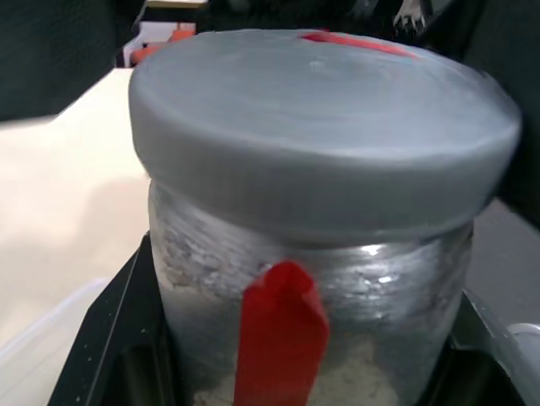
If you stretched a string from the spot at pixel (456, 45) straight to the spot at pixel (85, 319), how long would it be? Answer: Roughly 8.1 cm.
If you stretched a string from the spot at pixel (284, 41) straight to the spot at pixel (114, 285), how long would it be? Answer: Roughly 5.1 cm.
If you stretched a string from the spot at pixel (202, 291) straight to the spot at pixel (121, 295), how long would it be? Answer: Roughly 1.8 cm.
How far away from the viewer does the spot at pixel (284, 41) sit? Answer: Estimated at 7.0 cm.
